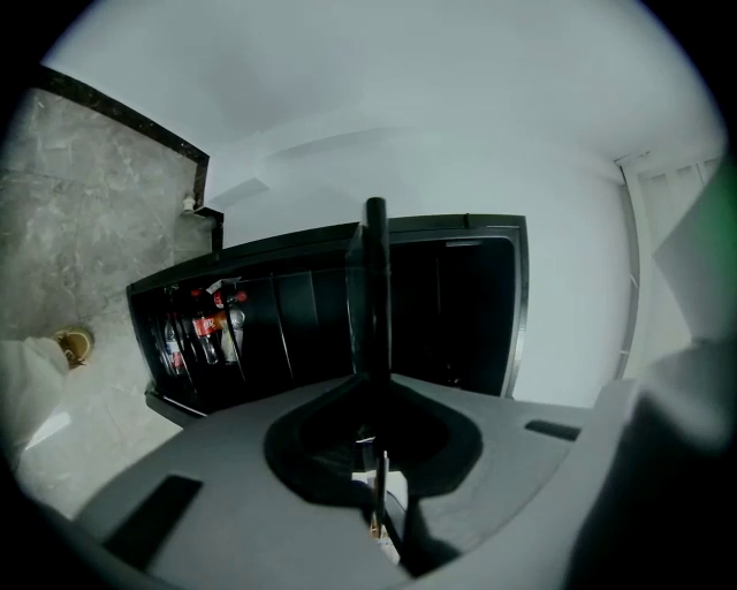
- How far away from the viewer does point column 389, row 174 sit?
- 0.564 m from the camera.
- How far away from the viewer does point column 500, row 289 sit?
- 0.247 m from the camera.
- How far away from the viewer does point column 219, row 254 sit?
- 0.231 m from the camera.
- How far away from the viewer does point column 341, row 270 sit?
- 0.523 m from the camera.
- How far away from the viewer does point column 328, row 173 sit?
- 0.578 m from the camera.
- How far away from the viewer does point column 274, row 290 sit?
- 0.541 m from the camera.
